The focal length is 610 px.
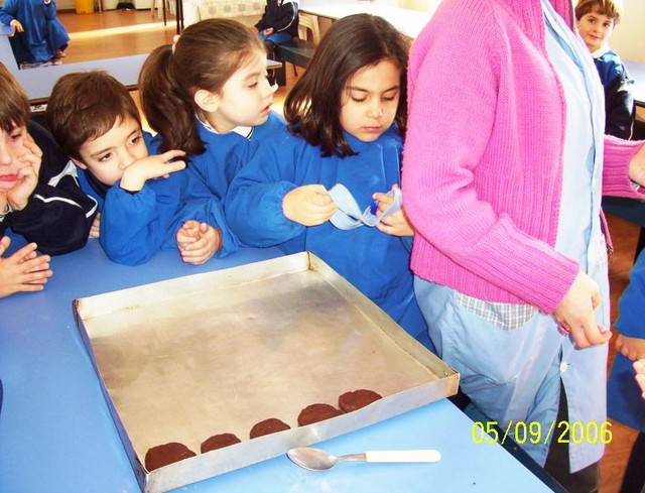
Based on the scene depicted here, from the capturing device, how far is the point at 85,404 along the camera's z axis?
0.84 metres

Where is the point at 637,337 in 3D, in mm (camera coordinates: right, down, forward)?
(556, 160, 1085)

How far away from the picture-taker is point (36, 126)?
1.37m

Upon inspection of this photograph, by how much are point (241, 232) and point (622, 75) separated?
2.26m

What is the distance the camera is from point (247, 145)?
140 cm

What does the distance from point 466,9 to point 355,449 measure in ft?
1.87

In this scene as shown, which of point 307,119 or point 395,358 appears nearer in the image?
point 395,358

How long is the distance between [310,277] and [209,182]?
1.40 ft

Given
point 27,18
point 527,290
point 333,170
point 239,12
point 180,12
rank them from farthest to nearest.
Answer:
point 180,12 > point 239,12 > point 27,18 > point 333,170 > point 527,290

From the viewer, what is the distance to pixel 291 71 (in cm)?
620

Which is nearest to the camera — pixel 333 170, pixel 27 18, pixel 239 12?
pixel 333 170

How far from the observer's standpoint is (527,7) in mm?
834

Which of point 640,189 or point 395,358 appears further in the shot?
point 640,189

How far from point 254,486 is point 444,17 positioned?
2.05ft

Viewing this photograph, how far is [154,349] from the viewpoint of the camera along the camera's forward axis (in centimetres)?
92

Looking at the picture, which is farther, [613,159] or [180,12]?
[180,12]

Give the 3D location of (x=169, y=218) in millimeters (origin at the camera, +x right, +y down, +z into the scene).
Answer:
(-326, -60, 1312)

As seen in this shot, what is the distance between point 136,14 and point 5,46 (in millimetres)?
6990

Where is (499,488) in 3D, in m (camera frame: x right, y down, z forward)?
(0.20, 0.27, 0.69)

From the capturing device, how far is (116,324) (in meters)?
0.98

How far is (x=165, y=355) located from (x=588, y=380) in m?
0.73

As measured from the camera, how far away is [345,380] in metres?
0.85

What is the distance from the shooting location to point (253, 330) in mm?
965
